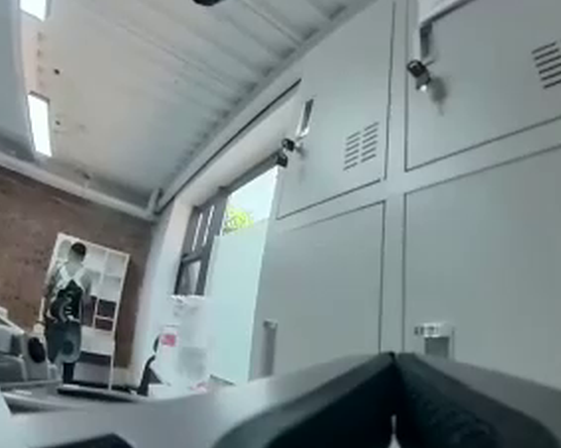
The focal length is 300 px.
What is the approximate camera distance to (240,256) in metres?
2.726

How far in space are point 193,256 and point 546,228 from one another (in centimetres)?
384.3

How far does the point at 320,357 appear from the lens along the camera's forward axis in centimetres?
36.5

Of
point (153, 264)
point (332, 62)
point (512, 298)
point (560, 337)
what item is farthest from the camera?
point (153, 264)

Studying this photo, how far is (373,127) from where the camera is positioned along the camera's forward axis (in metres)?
0.403

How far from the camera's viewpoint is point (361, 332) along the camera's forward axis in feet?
1.039

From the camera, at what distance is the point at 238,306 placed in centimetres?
251.4

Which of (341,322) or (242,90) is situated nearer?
(341,322)

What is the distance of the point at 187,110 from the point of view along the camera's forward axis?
2.767 metres

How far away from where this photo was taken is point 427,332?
0.245 meters

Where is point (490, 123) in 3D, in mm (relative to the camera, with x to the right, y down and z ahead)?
(204, -103, 238)

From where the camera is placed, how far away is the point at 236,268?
2734 millimetres

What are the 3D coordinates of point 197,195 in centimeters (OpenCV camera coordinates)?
(-103.7, -34.4, 390.4)

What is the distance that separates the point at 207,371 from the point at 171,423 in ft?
5.500

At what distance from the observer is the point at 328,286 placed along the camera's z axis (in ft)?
1.273

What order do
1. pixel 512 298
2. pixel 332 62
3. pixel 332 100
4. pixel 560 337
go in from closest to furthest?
pixel 560 337 < pixel 512 298 < pixel 332 100 < pixel 332 62

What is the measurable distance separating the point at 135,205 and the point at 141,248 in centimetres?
63.1

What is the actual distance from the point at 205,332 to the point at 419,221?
150.2cm

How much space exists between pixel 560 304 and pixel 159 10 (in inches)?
95.34

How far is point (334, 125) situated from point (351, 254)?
24.7 centimetres

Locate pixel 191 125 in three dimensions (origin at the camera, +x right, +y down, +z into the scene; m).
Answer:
(-0.906, -0.933, 3.003)

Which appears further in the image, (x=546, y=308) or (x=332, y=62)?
(x=332, y=62)

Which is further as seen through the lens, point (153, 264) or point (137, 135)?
point (153, 264)
